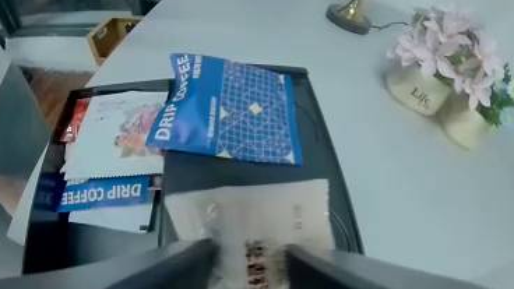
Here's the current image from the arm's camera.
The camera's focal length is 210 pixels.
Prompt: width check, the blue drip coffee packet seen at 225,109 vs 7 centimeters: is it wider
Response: yes

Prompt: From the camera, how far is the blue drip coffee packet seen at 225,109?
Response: 6.5 inches

